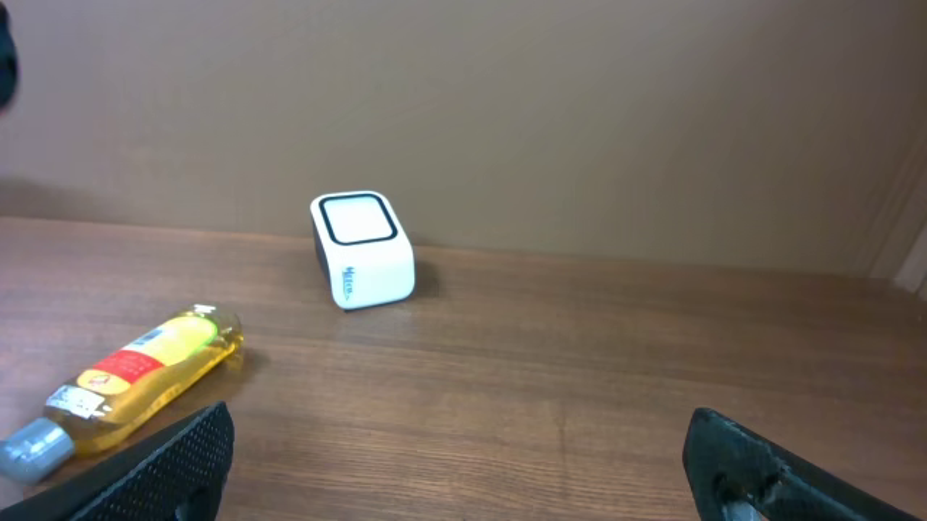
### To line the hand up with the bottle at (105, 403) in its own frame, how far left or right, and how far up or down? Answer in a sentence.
Move 9.0 inches to the left and 5.4 inches down.

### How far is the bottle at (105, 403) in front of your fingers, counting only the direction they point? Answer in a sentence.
That'd be 6.3 inches.

